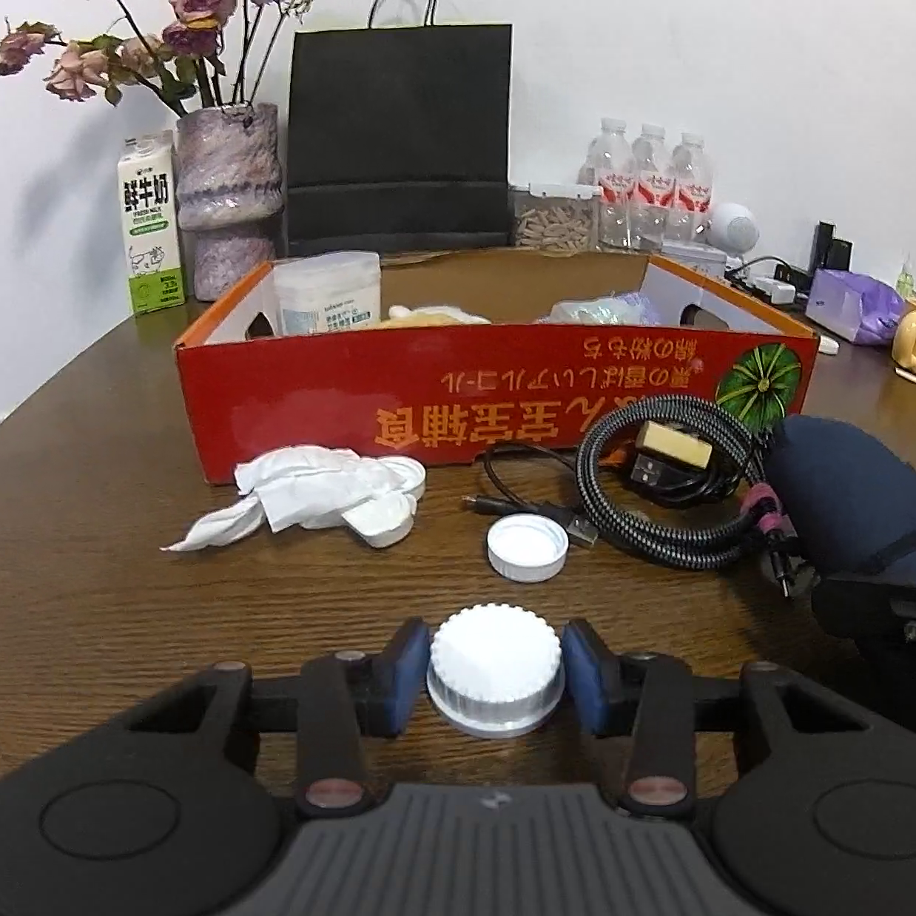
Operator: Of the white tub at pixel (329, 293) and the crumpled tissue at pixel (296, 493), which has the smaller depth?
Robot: The crumpled tissue.
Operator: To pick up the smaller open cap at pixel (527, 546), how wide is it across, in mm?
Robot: 30 mm.
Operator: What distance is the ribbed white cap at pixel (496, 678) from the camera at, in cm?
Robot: 14.1 cm.
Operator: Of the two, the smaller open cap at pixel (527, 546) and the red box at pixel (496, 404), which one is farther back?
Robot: The red box.
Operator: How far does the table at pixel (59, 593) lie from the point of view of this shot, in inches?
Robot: 7.0 in.
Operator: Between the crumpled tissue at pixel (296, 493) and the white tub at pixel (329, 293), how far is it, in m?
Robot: 0.148 m.
